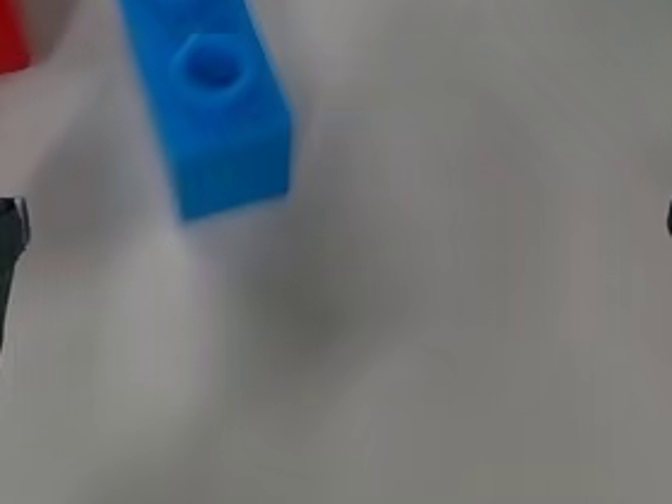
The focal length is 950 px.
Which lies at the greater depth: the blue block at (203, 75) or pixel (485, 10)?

pixel (485, 10)

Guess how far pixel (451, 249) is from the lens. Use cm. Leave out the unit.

12.9

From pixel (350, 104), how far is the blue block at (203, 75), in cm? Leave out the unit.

2.8

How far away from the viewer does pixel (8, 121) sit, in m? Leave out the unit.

0.131

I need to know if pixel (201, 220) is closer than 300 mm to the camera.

yes

